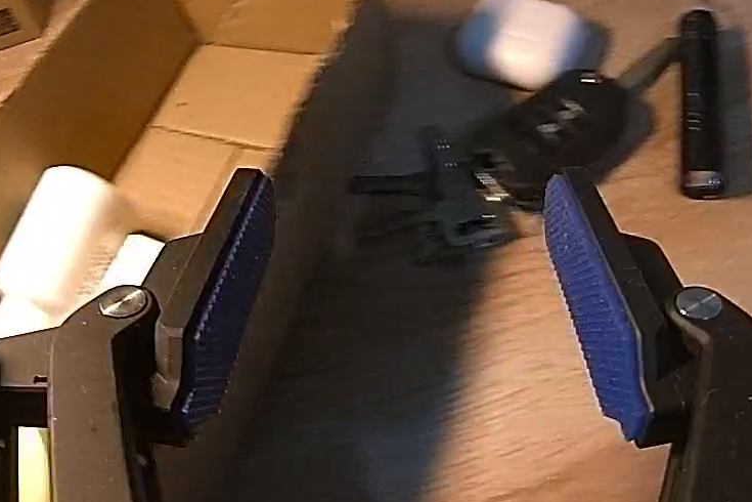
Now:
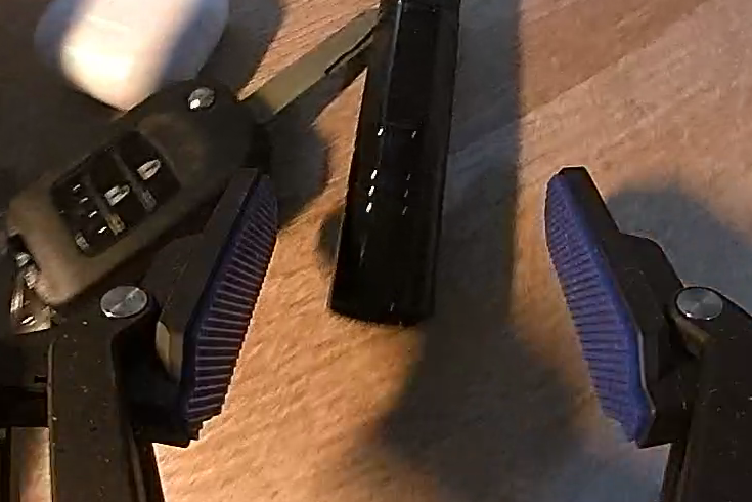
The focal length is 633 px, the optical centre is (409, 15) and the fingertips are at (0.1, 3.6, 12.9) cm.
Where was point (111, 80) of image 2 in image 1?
[527, 69]
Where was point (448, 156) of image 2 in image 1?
[722, 113]
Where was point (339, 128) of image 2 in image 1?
[656, 100]
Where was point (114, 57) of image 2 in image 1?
[529, 55]
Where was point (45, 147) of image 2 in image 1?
[463, 112]
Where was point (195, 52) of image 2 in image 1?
[575, 55]
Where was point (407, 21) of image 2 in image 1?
[697, 42]
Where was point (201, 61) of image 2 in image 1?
[577, 61]
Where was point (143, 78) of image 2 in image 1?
[549, 68]
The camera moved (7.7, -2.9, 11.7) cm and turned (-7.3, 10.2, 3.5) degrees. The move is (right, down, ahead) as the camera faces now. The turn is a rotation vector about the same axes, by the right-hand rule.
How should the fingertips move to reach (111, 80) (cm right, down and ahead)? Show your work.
In image 1: (527, 69)
Lens distortion: too large to triangulate
Depth: about 14.5 cm
Right of the camera: about -7.5 cm
Down from the camera: about 1.6 cm
From the fingertips = (right, down, depth) - fingertips = (-7.5, 1.6, 14.5) - (0.1, 3.6, 12.9) = (-7.6, -2.0, 1.6) cm
Between the fingers? no
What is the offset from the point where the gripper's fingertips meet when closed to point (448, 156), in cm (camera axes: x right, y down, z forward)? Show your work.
In image 1: (722, 113)
Lens distortion: too large to triangulate
Depth: about 14.5 cm
Right of the camera = (x - centre x) * depth / focal length = (448 - 409) * 14.5 / 633 = 0.9 cm
Down from the camera = (y - centre y) * depth / focal length = (156 - 15) * 14.5 / 633 = 3.2 cm
From the fingertips = (right, down, depth) - fingertips = (0.9, 3.2, 14.5) - (0.1, 3.6, 12.9) = (0.8, -0.4, 1.6) cm
Between the fingers? no
